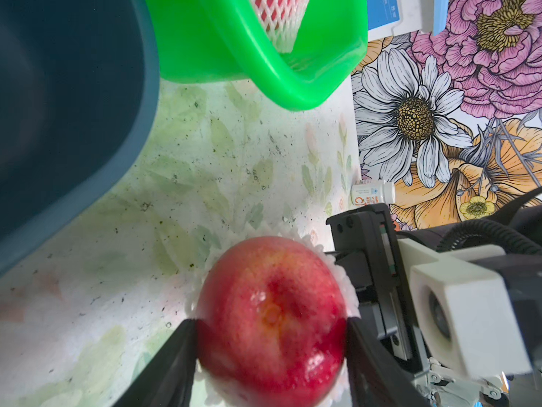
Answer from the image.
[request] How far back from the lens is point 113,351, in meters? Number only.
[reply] 0.130
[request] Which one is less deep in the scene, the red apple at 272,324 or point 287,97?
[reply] red apple at 272,324
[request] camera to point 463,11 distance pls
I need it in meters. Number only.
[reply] 0.518
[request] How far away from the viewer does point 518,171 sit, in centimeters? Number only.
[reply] 54.5
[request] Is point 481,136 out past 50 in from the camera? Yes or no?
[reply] No.
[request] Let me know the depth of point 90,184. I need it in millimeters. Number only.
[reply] 65
